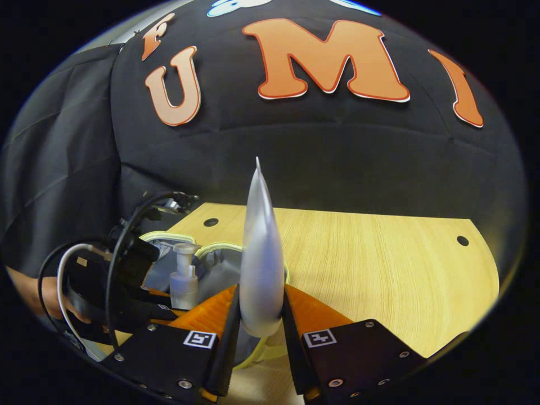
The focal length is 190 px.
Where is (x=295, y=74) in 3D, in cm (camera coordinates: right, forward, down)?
(6.3, 29.9, -32.0)

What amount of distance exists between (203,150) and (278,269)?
1.654ft

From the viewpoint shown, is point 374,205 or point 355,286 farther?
point 374,205

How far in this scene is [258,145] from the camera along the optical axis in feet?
1.46

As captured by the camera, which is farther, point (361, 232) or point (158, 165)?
point (158, 165)

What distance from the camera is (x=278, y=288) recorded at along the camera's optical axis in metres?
0.10

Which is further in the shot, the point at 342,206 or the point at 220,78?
the point at 342,206

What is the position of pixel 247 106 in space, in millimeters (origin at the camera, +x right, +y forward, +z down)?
(-51, 382, -267)

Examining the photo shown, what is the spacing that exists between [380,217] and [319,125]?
339mm

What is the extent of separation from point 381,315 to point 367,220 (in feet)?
1.03

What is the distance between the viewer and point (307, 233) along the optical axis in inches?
17.85

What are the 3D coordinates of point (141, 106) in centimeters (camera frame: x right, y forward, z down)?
(-46.6, 45.0, -41.5)

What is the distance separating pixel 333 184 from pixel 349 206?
0.09 metres

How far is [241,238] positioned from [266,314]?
376 mm

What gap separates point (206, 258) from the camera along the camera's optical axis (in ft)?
1.09

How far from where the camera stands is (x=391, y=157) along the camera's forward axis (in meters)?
0.35

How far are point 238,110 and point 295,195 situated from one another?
0.31 metres

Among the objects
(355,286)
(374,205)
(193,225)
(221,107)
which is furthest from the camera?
(193,225)

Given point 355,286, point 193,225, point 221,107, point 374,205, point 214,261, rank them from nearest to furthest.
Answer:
point 355,286
point 214,261
point 221,107
point 374,205
point 193,225

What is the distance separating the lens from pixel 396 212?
0.45m

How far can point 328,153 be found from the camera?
1.331ft

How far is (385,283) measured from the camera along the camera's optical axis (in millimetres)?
266

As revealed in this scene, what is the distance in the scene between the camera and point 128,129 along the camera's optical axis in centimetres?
51.8
